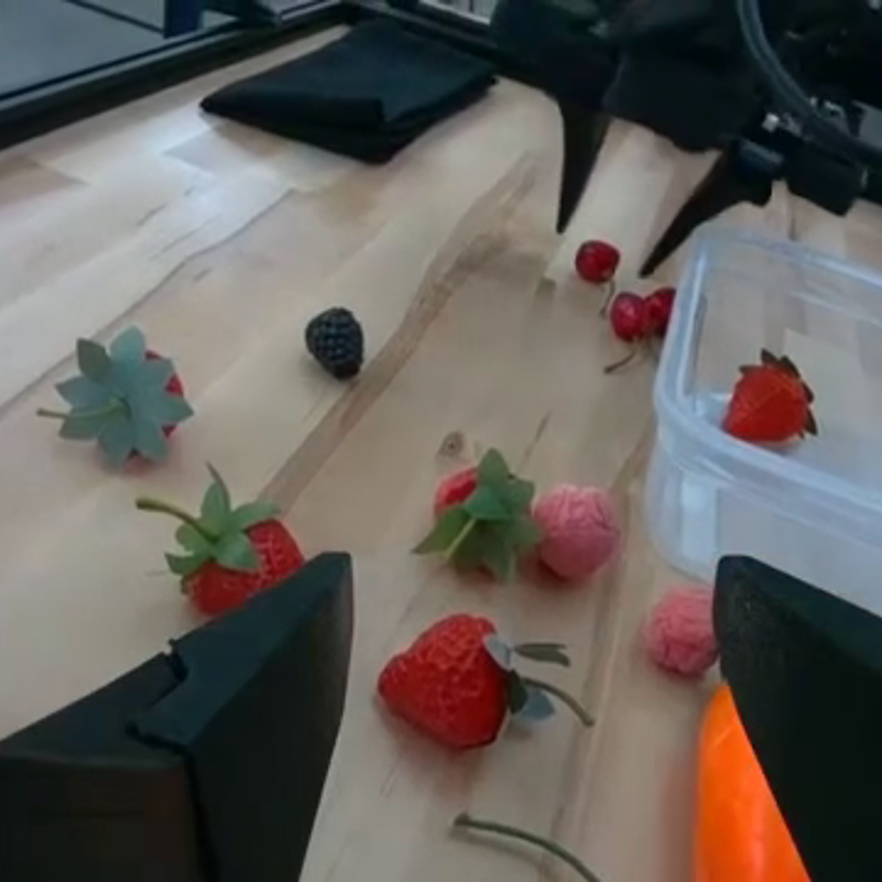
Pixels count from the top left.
Check the distance from my fingertips to the dark berry at (331,339). (in cm) Digits only.
Answer: 22.0
